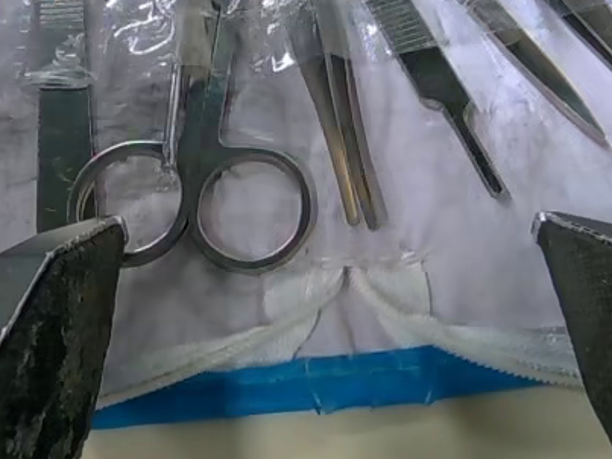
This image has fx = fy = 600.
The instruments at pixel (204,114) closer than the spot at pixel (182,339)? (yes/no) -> no
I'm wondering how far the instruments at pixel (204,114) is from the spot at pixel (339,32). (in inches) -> 1.4 inches
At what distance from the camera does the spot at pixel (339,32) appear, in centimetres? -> 12.4 centimetres
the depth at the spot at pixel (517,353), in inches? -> 3.5 inches
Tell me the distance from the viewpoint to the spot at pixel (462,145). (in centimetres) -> 10.9 centimetres
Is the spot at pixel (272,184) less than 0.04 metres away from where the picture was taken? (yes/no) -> no
